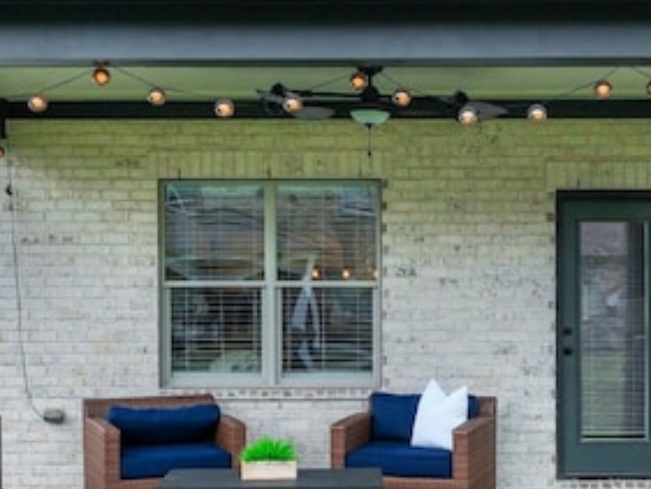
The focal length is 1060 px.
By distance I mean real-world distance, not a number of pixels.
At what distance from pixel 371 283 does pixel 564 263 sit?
4.52ft

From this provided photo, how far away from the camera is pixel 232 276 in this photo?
7739 millimetres

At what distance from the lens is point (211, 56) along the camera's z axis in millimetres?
4878

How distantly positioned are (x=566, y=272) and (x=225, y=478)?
3.02 meters

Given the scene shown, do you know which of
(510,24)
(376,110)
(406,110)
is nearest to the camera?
(510,24)

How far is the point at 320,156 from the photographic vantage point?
7.57 meters

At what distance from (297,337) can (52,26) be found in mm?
3416

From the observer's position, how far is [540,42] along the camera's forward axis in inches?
190

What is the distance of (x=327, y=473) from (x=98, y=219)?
2.81m

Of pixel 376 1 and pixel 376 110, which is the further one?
pixel 376 110

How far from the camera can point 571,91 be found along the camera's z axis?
7051 millimetres

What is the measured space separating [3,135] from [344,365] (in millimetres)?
2900

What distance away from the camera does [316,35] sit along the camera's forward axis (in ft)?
15.9

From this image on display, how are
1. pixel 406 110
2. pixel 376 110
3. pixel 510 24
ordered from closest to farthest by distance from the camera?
pixel 510 24
pixel 376 110
pixel 406 110

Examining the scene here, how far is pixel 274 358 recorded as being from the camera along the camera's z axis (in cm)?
768

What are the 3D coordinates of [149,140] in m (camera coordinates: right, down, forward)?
(-1.25, -0.74, 7.66)

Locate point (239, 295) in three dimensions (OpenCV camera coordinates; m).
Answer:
(-0.61, 0.37, 7.74)

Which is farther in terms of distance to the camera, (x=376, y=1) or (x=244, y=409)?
(x=244, y=409)

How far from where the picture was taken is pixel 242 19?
4856 millimetres

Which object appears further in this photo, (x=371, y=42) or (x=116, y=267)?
(x=116, y=267)

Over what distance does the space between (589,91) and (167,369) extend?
140 inches

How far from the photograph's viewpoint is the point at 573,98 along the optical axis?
7.32m

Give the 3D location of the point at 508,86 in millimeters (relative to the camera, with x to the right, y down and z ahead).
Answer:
(1181, -1017, 6796)
